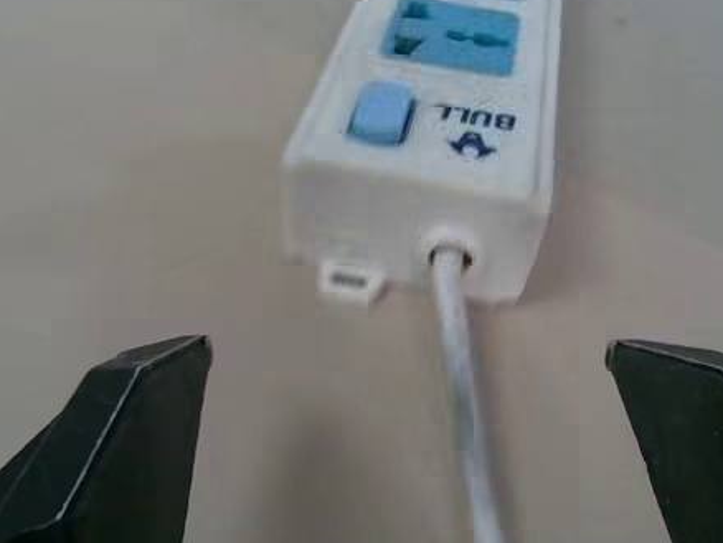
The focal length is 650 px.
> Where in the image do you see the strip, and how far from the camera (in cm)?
(443, 94), 16 centimeters
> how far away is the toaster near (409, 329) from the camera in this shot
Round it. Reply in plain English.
I don't see the toaster anywhere in the frame.
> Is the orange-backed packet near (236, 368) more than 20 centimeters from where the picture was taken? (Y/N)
I can't find the orange-backed packet in this picture.
